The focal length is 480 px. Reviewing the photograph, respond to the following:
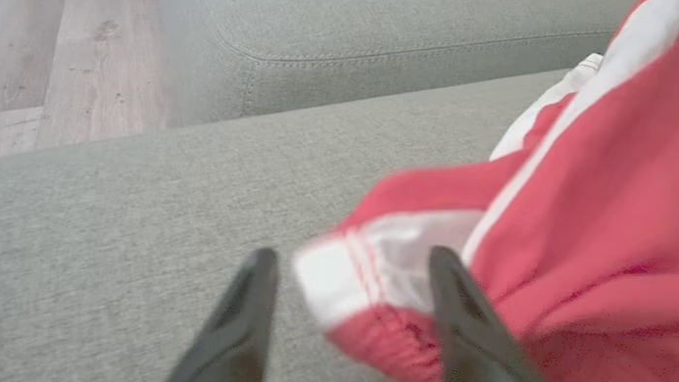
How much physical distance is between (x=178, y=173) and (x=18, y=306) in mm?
86

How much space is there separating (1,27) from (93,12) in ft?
0.746

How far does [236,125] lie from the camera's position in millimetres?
258

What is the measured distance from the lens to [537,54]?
1.639 ft

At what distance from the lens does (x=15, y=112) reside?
3.096 feet

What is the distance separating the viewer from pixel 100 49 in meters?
1.170

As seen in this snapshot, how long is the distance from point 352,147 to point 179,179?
82mm

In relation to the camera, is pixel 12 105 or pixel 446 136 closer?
pixel 446 136

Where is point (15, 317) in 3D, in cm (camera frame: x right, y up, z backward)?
(-10.2, -4.0, -14.9)

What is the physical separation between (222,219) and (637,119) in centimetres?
14.7

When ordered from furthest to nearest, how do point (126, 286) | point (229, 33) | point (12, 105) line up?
point (12, 105) > point (229, 33) > point (126, 286)

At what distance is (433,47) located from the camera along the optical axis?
0.460m

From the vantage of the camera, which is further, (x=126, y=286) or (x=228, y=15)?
(x=228, y=15)

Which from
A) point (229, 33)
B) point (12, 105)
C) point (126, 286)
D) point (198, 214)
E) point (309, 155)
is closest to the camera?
point (126, 286)

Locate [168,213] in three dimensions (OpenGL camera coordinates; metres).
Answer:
(-0.068, -0.009, -0.192)

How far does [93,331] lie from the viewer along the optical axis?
0.476 ft

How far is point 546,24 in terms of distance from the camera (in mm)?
501

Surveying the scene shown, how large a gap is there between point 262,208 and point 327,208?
27 millimetres

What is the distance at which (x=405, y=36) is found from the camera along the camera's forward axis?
0.455m

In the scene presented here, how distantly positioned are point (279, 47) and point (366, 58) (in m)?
0.078

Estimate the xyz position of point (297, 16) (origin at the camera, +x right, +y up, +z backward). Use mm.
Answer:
(-38, 159, -451)

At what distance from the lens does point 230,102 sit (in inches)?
17.18
